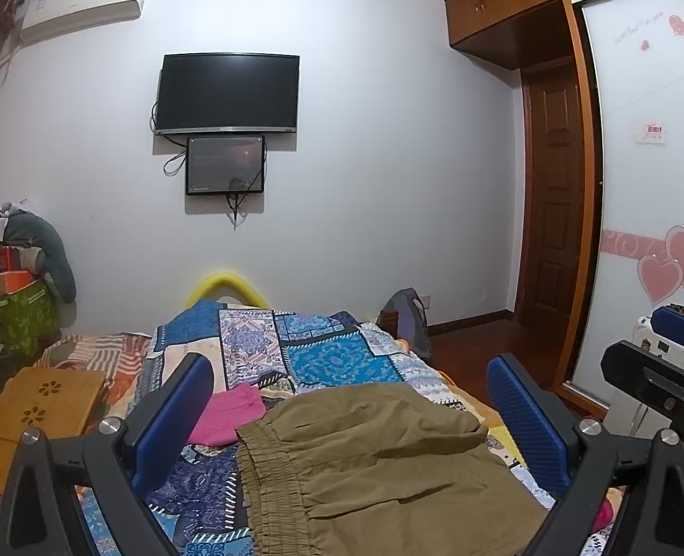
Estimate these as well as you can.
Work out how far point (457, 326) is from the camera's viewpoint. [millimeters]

Relative to the camera, point (457, 326) sits at a depth of 2264 millimeters.

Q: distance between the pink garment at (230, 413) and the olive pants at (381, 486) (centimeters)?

The distance separating the pink garment at (230, 413) and the olive pants at (381, 486) is roughly 38.9 centimeters.

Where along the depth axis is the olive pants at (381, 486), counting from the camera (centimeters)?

The depth of the olive pants at (381, 486) is 34.8 centimeters.

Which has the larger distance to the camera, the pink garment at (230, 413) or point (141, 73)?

For the pink garment at (230, 413) versus point (141, 73), the deeper object is point (141, 73).

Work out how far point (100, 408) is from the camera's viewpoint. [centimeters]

Point (100, 408) has a depth from the camera of 61.4 centimeters.

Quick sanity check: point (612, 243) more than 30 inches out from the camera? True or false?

true

